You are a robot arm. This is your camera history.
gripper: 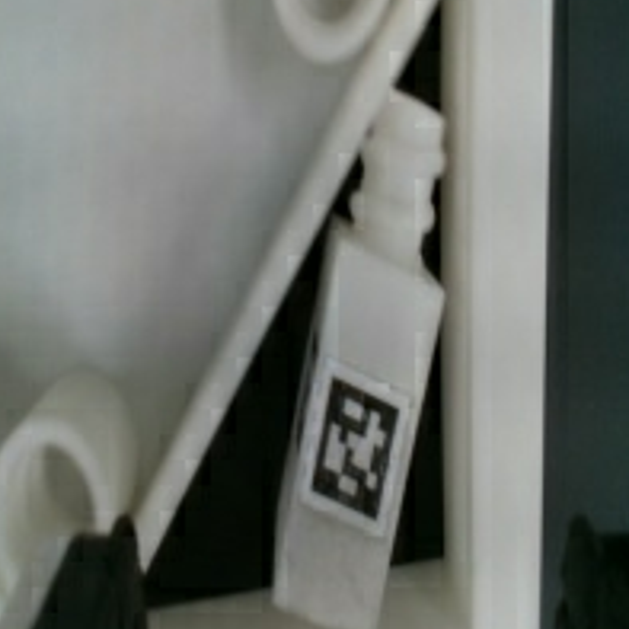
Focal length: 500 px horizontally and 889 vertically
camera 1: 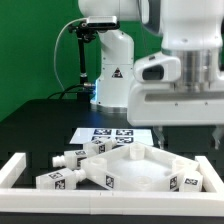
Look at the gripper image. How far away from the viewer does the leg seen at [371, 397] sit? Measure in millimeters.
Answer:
142 mm.
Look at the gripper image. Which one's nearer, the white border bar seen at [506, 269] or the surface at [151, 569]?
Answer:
The white border bar seen at [506, 269].
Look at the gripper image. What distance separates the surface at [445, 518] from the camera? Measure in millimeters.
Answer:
176 mm.
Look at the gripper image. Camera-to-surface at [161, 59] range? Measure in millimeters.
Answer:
151 mm.
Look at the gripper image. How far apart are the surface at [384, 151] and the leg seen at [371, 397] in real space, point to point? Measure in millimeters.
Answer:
39 mm.
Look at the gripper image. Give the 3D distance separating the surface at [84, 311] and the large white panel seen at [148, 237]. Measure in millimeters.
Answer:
24 mm.
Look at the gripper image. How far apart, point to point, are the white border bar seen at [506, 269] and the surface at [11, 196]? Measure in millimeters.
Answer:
146 mm.
